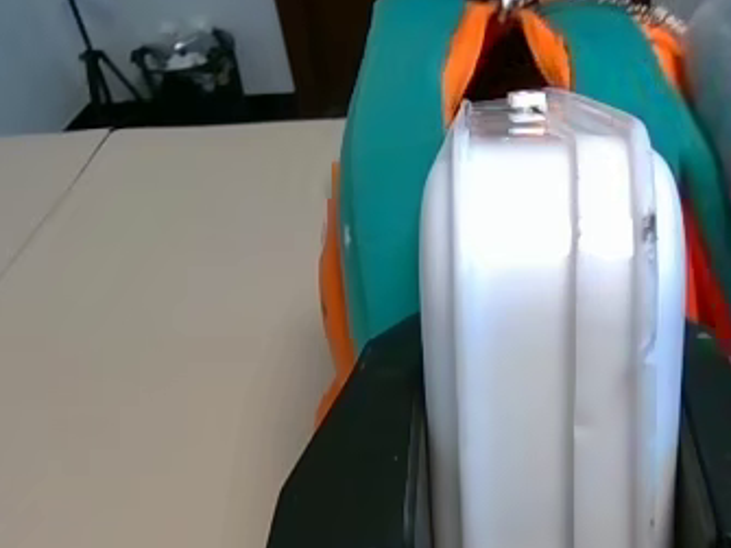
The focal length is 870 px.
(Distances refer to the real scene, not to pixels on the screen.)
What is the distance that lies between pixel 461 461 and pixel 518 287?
1.9 centimetres

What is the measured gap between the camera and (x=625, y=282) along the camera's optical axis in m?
0.09

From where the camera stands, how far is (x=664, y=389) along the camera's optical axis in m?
0.09

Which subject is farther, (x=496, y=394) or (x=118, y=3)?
(x=118, y=3)

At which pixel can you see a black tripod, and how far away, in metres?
(92,62), 2.524 metres

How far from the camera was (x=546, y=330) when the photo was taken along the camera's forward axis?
0.285ft

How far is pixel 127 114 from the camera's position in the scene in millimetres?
2622

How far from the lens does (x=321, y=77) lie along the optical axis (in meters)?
2.53

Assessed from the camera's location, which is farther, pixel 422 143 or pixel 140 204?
pixel 140 204

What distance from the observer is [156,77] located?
7.894ft

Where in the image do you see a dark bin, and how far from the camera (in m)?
(190, 66), 2.360 m

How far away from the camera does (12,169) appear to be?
2.485 feet

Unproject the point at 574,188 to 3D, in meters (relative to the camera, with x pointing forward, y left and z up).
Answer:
(0.090, -0.022, 0.009)

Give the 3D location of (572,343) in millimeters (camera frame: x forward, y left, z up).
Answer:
(87, -21, -7)

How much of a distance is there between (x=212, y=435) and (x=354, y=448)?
393 mm

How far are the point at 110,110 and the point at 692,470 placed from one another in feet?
8.85

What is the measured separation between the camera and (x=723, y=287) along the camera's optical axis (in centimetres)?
21.5

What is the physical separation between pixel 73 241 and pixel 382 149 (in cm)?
49.7

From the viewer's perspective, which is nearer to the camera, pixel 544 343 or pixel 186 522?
pixel 544 343
